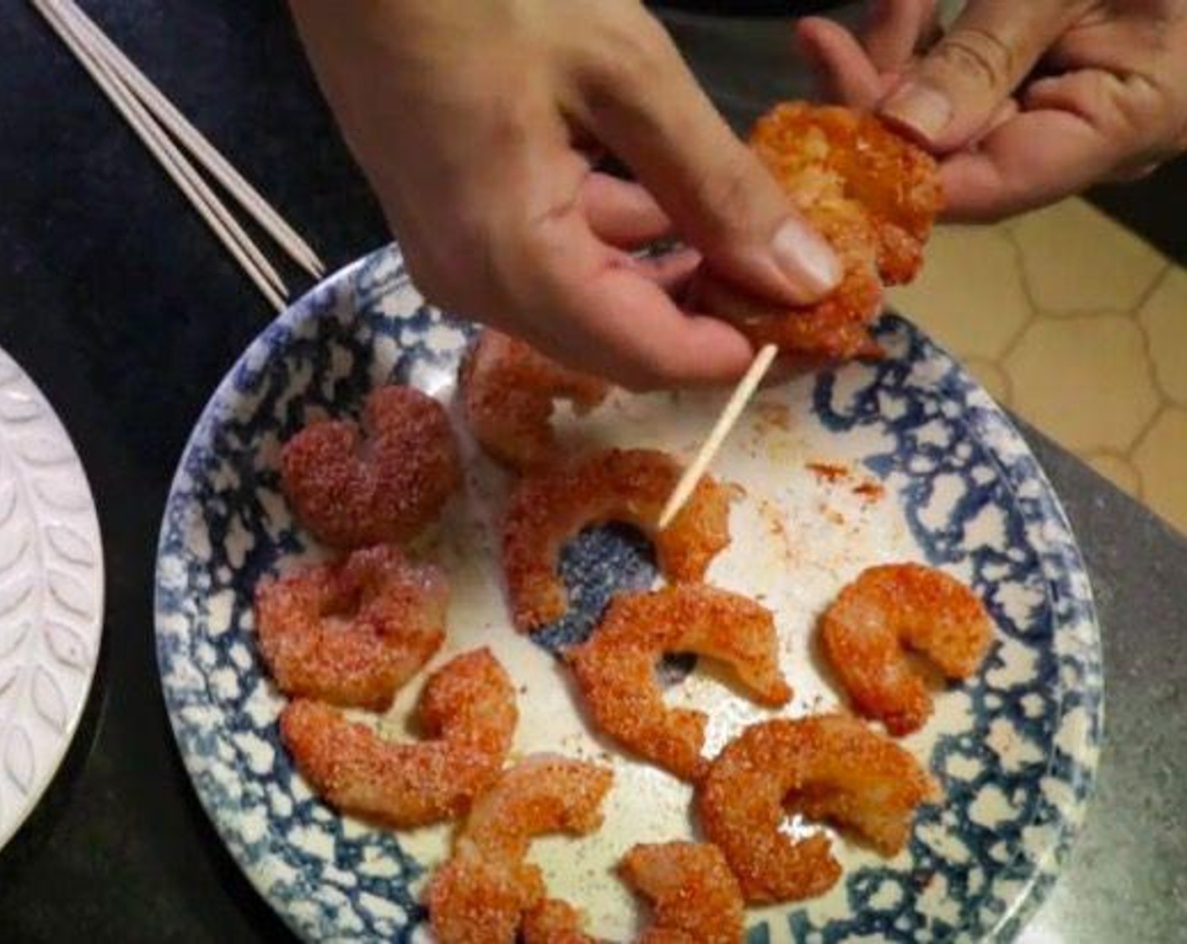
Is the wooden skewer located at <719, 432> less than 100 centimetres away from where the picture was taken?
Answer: Yes
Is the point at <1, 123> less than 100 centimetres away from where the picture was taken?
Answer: Yes
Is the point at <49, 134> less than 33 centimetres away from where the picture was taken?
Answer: No
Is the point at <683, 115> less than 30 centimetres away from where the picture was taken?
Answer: No
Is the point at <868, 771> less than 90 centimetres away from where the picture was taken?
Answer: Yes
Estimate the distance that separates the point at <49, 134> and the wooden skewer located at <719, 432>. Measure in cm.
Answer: Around 24.7 centimetres
